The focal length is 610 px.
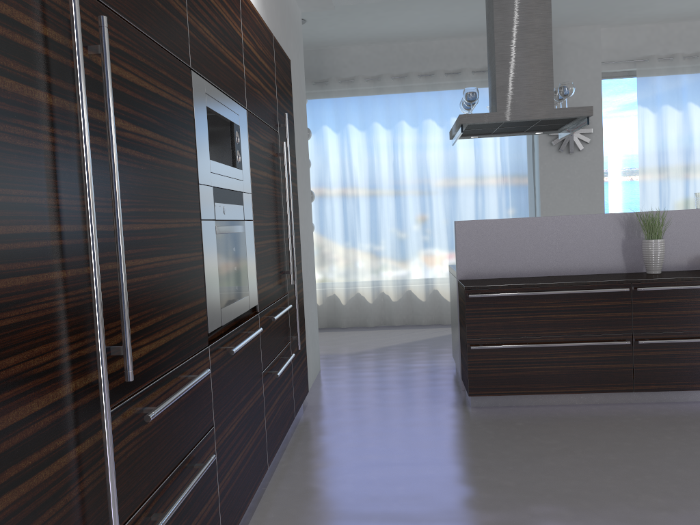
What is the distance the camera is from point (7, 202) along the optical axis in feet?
3.65

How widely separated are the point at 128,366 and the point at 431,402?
3.22m

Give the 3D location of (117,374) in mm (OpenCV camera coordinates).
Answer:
(-577, 280, 1508)

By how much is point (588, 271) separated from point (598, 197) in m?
3.10

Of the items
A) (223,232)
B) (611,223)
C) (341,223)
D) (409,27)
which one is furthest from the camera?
(341,223)

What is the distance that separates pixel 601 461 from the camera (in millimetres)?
3203

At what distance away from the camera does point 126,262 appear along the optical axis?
158 cm

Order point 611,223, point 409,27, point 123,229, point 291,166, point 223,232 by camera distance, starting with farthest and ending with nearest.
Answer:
point 409,27, point 611,223, point 291,166, point 223,232, point 123,229

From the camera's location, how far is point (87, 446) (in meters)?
1.35

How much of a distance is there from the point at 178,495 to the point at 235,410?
675mm

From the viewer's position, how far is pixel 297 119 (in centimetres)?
486

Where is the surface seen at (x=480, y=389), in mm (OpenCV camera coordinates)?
(900, 876, 4167)

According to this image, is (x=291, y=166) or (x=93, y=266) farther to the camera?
(x=291, y=166)

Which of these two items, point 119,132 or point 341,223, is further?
point 341,223

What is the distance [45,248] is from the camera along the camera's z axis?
48.2 inches

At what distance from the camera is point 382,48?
7480 millimetres

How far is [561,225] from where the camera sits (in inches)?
177

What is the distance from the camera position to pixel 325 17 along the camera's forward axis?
639 centimetres

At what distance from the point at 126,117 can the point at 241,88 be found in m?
1.33

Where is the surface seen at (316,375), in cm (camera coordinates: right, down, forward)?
(-29, 98, 528)

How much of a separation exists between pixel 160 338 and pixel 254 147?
5.04 ft

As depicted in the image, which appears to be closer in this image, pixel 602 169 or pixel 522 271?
pixel 522 271

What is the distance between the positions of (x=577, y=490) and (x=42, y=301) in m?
2.59
